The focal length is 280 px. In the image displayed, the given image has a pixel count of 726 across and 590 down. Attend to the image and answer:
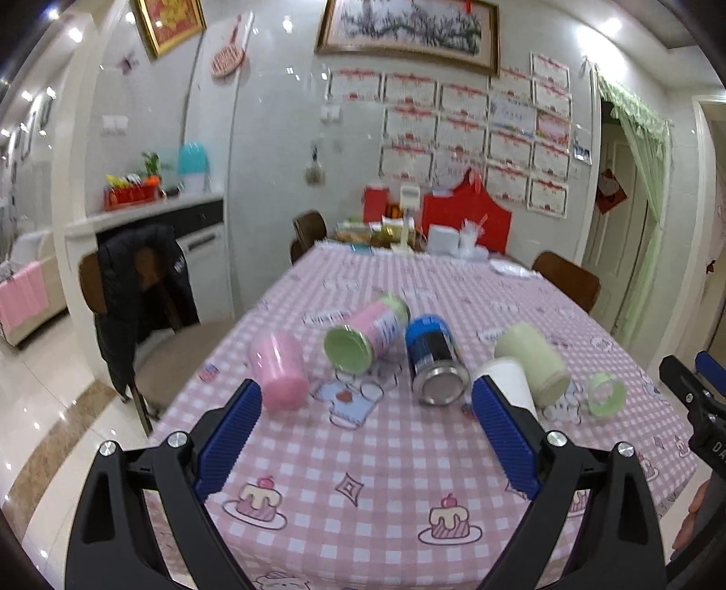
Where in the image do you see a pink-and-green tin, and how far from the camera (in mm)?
(367, 333), 324 mm

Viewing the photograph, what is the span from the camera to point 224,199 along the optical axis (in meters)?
1.346

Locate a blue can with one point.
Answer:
[433, 358]

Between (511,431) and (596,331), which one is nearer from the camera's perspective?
(511,431)

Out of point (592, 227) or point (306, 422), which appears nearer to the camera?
point (306, 422)

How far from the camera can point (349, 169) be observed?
1279 mm

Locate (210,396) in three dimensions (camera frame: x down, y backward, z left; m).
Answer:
(0.106, -0.271, 0.175)

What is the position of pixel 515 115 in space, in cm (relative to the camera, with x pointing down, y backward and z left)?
(-98.6, -106.1, -79.2)

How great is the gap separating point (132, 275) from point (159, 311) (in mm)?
251

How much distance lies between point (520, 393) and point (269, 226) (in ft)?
4.763

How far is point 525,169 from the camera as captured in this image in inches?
46.57

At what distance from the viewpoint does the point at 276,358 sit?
271 mm

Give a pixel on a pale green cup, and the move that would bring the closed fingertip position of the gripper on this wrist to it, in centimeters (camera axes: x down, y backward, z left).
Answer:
[533, 365], offset (4.2, -16.5, -20.9)

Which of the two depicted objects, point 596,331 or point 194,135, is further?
point 194,135

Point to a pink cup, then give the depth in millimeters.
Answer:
[279,372], 258 millimeters

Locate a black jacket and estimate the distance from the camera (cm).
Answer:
(136,299), 67.0 cm

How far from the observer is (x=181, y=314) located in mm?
917

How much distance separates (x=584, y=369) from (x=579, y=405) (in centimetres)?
12.0

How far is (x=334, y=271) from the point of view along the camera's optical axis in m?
0.692

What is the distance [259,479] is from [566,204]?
177.1cm

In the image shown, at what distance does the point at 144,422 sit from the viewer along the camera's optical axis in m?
0.731

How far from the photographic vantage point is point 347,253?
2.787 feet

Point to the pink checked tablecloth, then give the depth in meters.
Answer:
(363, 454), 0.237 meters
